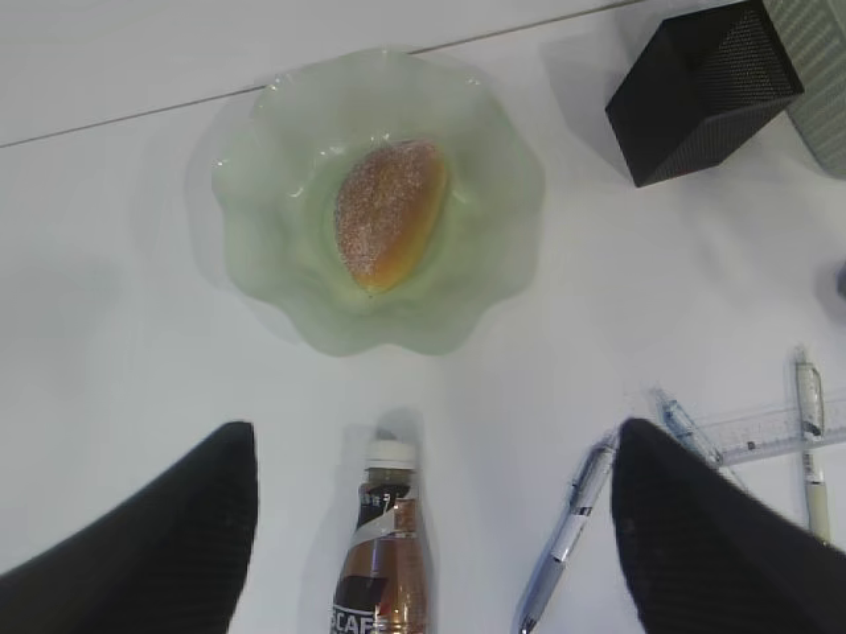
Between the plate at [266, 198] and the coffee bottle at [382, 563], the closer to the fingers is the coffee bottle.
Measured along the approach axis, the fingertips are short of the bread at [387, 229] by 30.1 cm.
To reach the bread at [387, 229], the hand has to go left.
